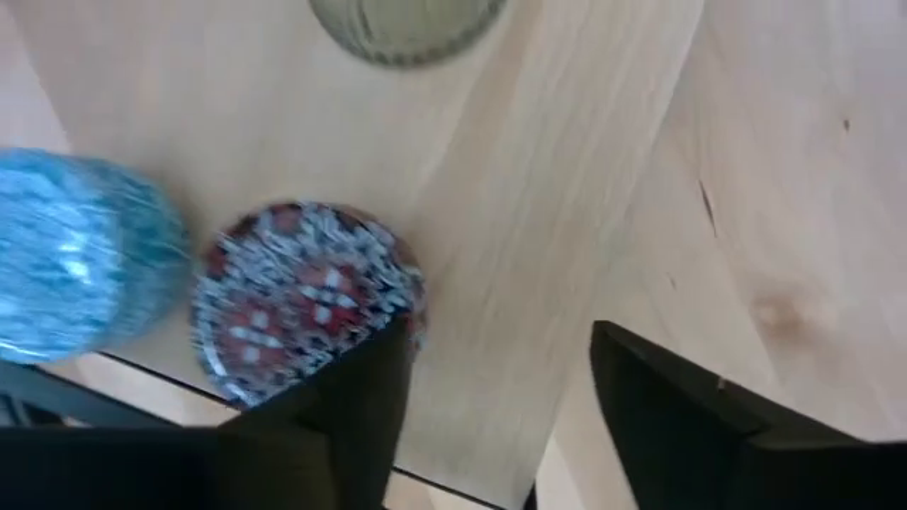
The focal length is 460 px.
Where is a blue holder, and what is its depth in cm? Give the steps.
Pixel: (71, 262)
Edge pixels: (95, 159), (95, 347)
Apparent size = 347 - 159 = 188 px
Real size: about 5.6 cm
Depth = focal length * real size / apparent size = 460 * 5.6 / 188 = 13.7 cm
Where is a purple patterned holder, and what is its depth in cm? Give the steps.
Pixel: (305, 299)
Edge pixels: (194, 343), (390, 232)
Apparent size = sqrt((390 - 194)^2 + (343 - 232)^2) = 225 px
Real size: about 6.0 cm
Depth = focal length * real size / apparent size = 460 * 6.0 / 225 = 12.3 cm
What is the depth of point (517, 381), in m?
0.153
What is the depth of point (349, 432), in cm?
6.5
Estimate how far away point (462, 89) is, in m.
0.152
